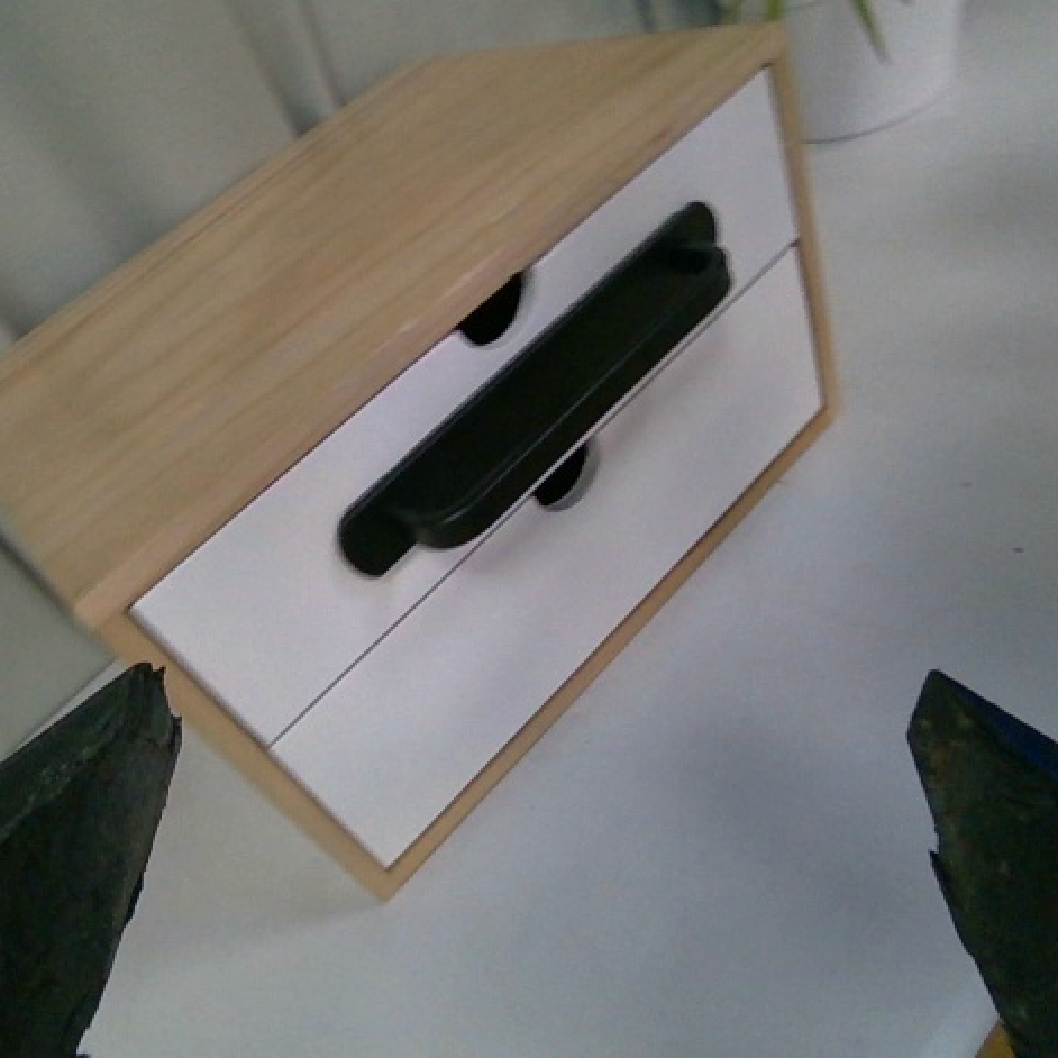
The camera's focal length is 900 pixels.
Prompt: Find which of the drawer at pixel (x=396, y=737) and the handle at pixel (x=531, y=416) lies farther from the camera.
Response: drawer

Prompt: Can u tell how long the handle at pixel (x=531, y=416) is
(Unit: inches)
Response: 7.1

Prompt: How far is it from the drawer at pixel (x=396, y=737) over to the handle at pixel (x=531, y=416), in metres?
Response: 0.139

